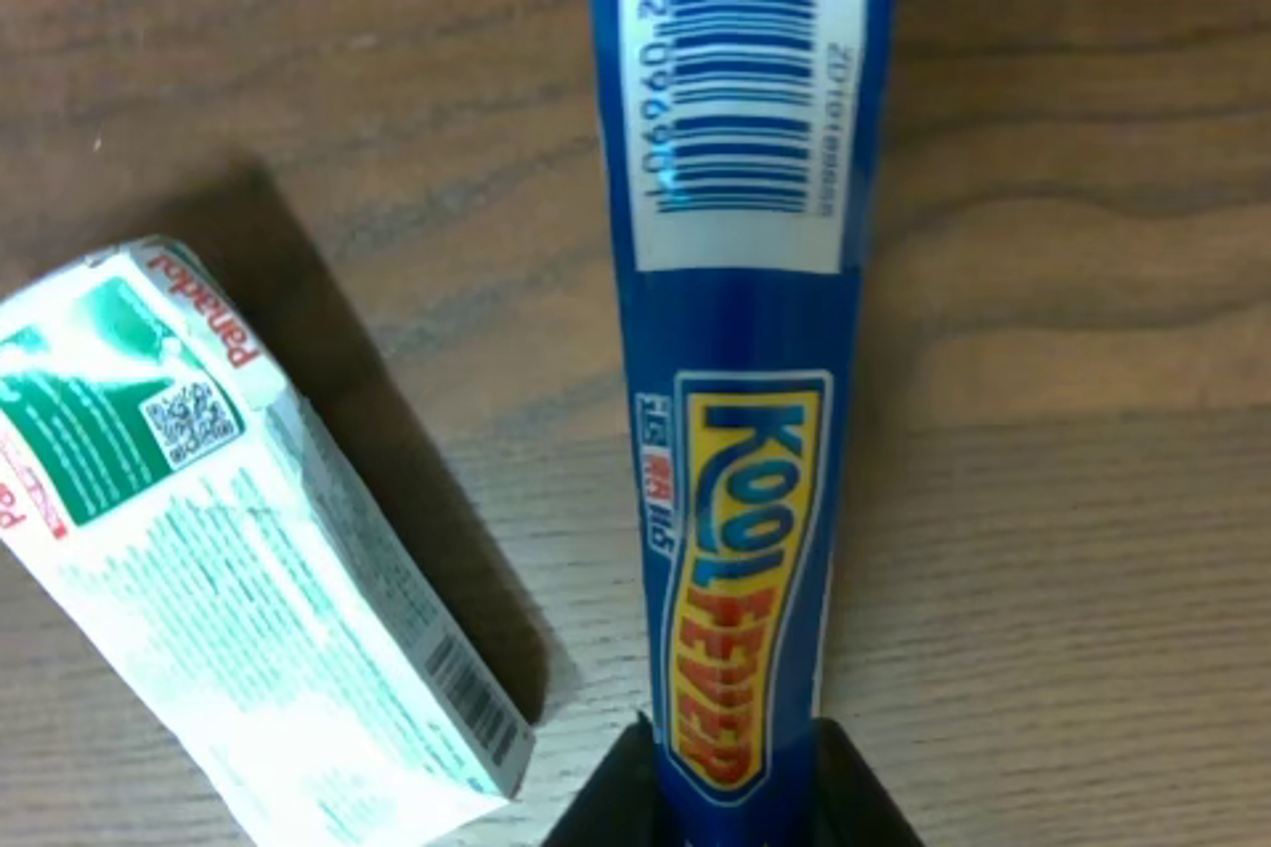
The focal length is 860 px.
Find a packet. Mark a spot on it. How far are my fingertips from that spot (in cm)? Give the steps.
Where the fingertips would meet: pixel (728, 790), depth ≈ 9.5 cm
Packet: pixel (128, 439), depth ≈ 14.9 cm
Forward = object depth - fingertip depth = 14.9 - 9.5 = 5.4 cm
Right of the fingertips ≈ -10.5 cm
Down from the fingertips ≈ -4.1 cm
Straight-line distance = √(forward² + right² + down²) = √(5.4² + (-10.5)² + (-4.1)²) = 12.5 cm
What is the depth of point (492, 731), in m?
0.169
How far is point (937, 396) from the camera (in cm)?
16.9
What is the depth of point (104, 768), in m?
0.191
